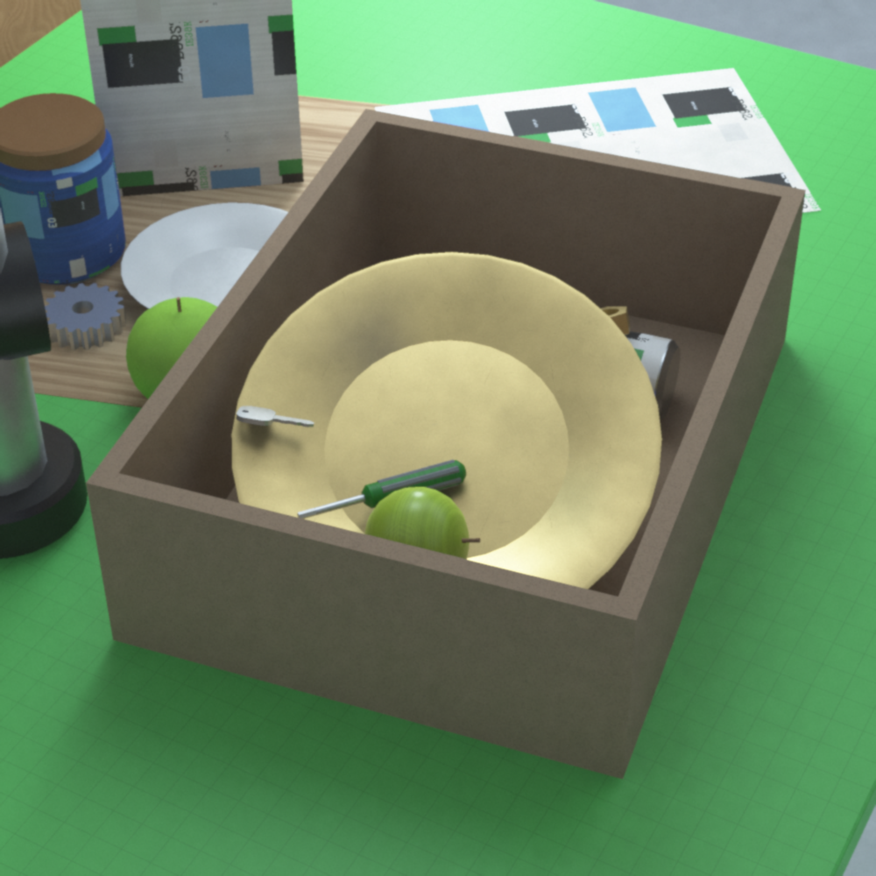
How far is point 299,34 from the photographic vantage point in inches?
63.88

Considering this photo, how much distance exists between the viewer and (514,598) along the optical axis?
957 mm

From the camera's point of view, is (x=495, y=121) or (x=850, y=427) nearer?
(x=850, y=427)

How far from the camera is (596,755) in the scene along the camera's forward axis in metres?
1.010

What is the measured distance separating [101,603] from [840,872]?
1.445ft

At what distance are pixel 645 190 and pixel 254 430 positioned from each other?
0.317 meters

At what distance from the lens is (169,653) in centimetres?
108.3

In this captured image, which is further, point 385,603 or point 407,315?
point 407,315

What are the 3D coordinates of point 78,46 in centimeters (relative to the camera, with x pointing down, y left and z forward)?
(-32.7, 30.0, 161.0)

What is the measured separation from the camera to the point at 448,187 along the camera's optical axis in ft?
4.270

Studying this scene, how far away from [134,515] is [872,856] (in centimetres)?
119.5

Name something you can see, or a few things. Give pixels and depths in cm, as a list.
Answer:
- gear (85, 316): 129.9 cm
- plate (463, 397): 112.9 cm

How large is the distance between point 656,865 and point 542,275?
1.183ft

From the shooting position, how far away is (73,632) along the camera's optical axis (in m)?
1.100

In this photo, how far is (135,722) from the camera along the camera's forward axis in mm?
1048

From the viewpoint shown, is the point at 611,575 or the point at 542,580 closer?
the point at 542,580

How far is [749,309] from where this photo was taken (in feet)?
3.694

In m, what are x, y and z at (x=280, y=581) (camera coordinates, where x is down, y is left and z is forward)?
(0.075, 0.082, 1.011)
